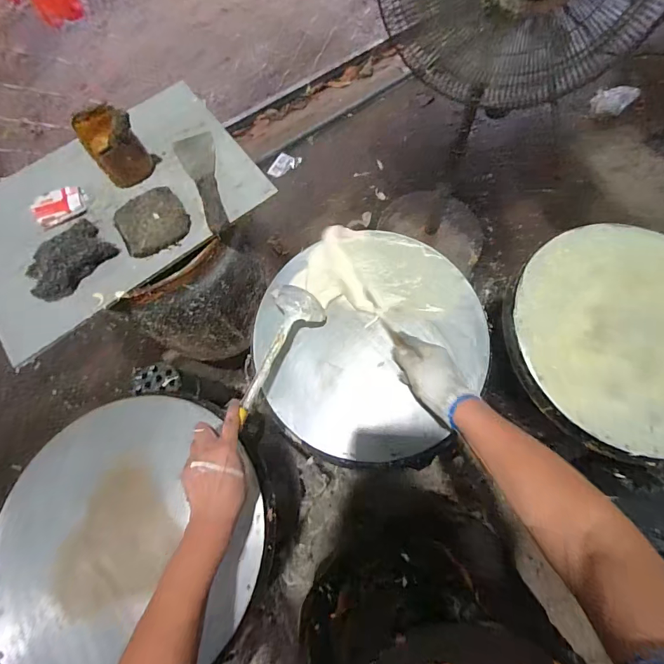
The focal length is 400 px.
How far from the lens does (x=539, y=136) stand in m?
1.667

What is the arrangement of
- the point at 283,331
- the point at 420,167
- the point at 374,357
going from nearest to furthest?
the point at 283,331
the point at 374,357
the point at 420,167

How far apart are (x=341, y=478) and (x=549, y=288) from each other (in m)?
0.986

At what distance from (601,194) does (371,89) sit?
1194 millimetres

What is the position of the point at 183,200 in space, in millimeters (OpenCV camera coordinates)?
(-252, -229, 682)

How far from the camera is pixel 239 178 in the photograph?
702mm

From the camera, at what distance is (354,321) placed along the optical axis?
2.278ft

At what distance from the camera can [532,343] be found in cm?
66.0

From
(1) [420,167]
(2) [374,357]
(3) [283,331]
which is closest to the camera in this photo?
(3) [283,331]

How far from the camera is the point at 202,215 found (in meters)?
0.669

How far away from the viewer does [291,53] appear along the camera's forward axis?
1.939 metres

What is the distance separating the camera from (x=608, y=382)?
2.103ft

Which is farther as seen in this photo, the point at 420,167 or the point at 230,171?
the point at 420,167

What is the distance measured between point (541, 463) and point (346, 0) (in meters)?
2.306

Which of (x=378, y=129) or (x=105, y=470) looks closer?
(x=105, y=470)

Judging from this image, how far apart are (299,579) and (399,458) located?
3.001 ft

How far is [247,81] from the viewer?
6.597ft

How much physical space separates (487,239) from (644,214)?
2.623 feet

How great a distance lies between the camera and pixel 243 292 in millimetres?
897

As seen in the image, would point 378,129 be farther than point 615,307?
Yes

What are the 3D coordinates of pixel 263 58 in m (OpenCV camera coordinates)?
(-0.355, -1.446, 1.980)

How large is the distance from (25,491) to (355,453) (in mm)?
493

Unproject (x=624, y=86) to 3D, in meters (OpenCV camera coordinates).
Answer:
(1.431, -1.201, 1.771)
